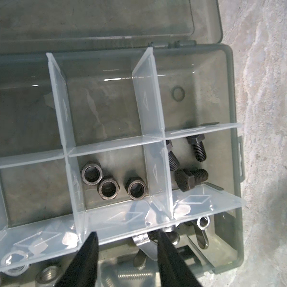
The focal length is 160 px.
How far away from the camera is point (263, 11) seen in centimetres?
21.7

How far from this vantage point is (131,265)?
0.169 meters

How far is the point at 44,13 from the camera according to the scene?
0.143 m

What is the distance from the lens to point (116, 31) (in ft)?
0.536

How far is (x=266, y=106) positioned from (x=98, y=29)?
0.736ft

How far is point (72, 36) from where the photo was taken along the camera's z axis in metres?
0.151

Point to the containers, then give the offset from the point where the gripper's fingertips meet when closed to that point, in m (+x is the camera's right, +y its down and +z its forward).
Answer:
[230, 104], offset (0.088, -0.086, 0.062)

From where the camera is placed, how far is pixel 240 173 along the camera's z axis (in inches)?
6.22

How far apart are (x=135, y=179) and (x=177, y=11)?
17.6 cm

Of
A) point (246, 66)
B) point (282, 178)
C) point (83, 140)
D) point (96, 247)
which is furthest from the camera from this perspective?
point (282, 178)

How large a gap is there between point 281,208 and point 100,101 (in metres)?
0.284

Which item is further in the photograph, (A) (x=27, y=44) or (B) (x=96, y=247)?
(A) (x=27, y=44)

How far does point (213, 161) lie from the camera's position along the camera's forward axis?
184 mm

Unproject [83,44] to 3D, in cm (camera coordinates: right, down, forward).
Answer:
(-5.9, -9.1, 15.4)

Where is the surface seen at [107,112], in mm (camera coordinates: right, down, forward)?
(-38, -29, 165)

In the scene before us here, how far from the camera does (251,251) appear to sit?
237 millimetres

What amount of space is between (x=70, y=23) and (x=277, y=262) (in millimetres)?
391

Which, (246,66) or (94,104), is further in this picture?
(246,66)
